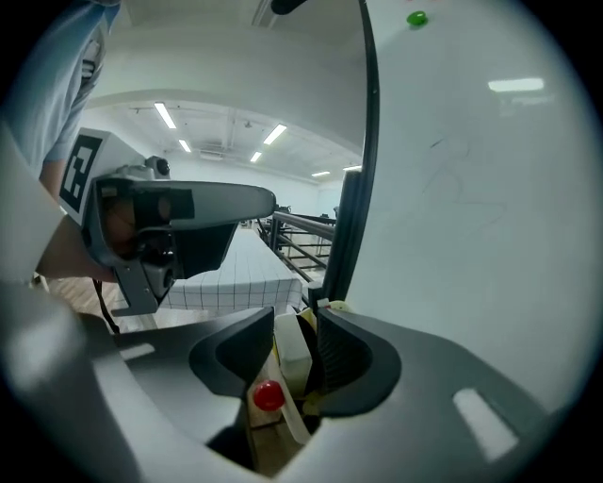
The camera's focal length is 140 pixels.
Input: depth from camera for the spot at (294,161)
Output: Around 453.9 cm.
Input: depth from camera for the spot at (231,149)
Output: Around 428.5 cm.
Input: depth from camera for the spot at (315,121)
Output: Around 148.7 cm.
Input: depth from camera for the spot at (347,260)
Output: Around 17.9 cm.
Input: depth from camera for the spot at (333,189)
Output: Around 482.7 cm.
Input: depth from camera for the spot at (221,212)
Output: Around 8.6 cm.
